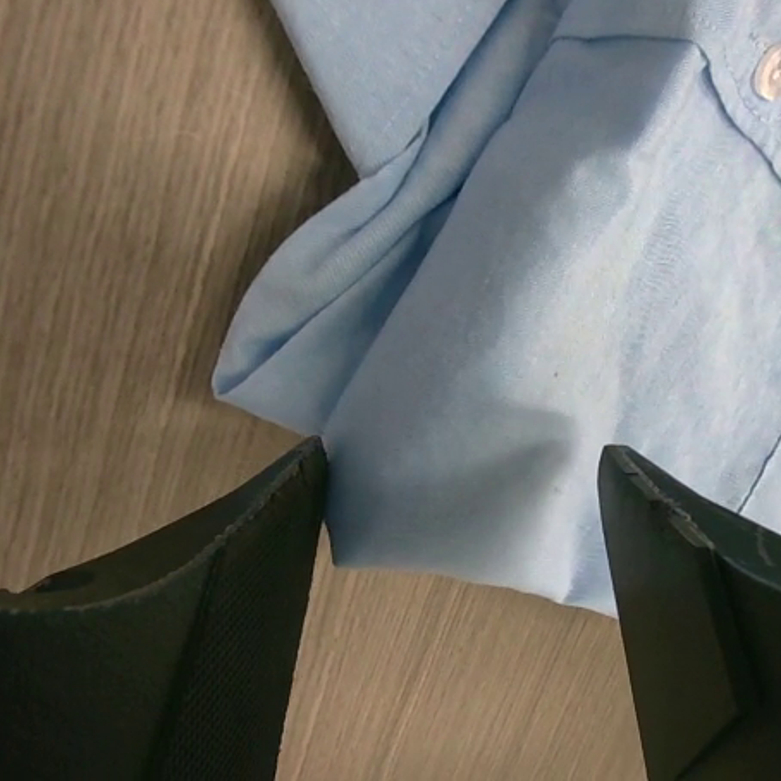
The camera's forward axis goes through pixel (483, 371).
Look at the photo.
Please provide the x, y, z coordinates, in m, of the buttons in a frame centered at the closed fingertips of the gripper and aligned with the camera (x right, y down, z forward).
(0.066, -0.083, -0.005)
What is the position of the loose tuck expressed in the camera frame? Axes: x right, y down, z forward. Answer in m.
(-0.045, -0.003, 0.154)
